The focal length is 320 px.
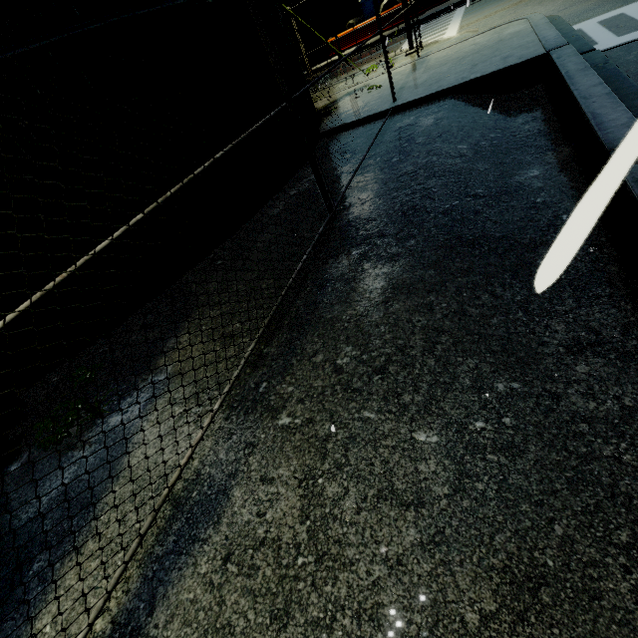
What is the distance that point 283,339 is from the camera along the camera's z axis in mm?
3027

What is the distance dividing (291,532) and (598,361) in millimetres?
2244

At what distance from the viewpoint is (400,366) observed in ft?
7.69

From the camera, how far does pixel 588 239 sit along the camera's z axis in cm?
285

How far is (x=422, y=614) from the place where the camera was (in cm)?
142

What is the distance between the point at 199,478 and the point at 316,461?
2.94ft

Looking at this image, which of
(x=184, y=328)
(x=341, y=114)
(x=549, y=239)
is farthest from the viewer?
(x=341, y=114)

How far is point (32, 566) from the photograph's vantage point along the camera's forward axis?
227 centimetres

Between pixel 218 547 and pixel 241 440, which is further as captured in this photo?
pixel 241 440

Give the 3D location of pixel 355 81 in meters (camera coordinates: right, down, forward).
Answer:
(1.51, -9.84, 13.20)

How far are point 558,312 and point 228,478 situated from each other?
9.02ft

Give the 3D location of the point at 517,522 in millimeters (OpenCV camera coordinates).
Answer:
(992, 1017, 1592)

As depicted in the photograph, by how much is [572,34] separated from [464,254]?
24.7 ft

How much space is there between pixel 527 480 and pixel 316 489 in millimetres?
1161

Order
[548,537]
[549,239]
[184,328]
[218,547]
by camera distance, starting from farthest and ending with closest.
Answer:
[184,328]
[549,239]
[218,547]
[548,537]

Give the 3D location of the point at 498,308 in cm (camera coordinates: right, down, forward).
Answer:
(147, -9, 260)

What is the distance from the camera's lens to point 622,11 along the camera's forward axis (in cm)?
675

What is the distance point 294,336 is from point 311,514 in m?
1.53

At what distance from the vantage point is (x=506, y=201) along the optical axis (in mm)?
3576

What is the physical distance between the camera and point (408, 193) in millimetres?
4203

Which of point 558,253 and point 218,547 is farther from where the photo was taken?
point 218,547

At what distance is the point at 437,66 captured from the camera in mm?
8531

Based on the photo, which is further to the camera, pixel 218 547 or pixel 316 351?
pixel 316 351
